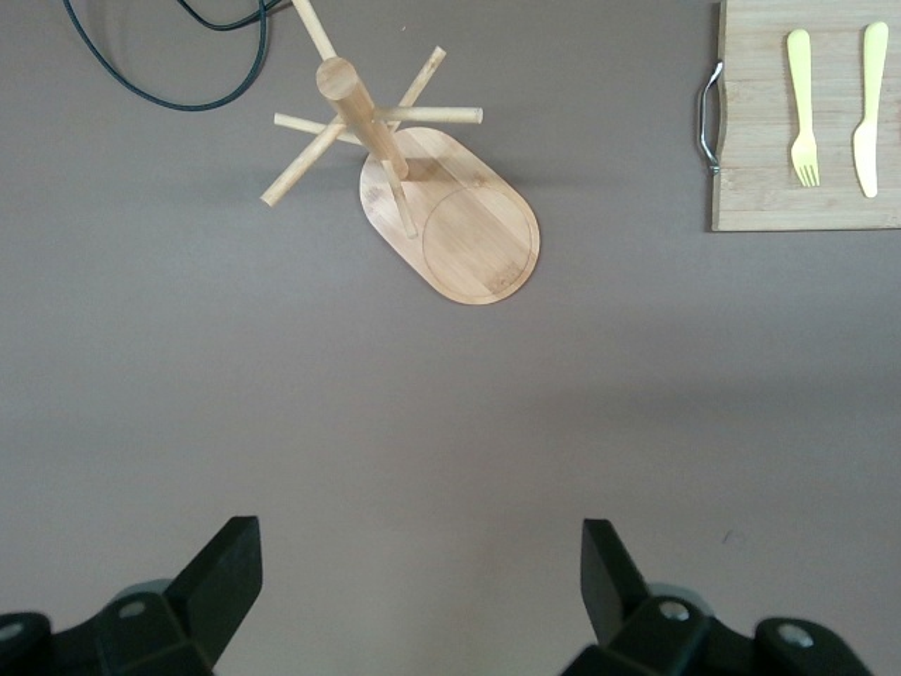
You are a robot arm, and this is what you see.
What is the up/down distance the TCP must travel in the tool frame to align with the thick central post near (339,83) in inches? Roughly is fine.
Up: 8 inches
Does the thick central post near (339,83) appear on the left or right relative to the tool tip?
Left
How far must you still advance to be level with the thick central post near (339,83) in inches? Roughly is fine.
~7 inches
